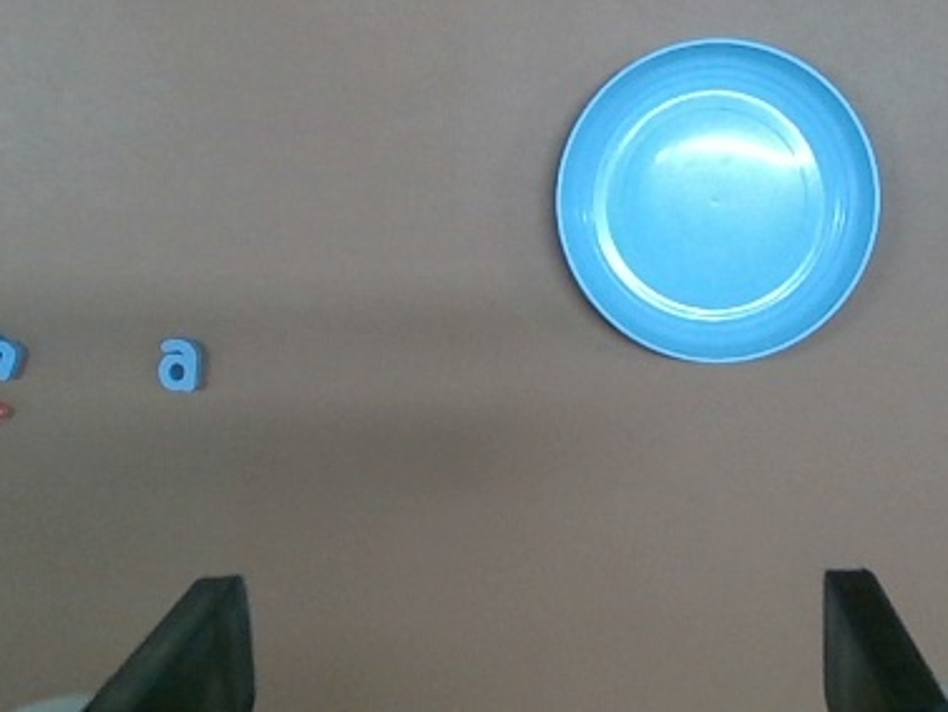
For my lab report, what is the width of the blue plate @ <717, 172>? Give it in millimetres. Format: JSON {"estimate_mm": 197}
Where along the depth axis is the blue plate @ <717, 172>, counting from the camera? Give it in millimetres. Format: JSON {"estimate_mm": 610}
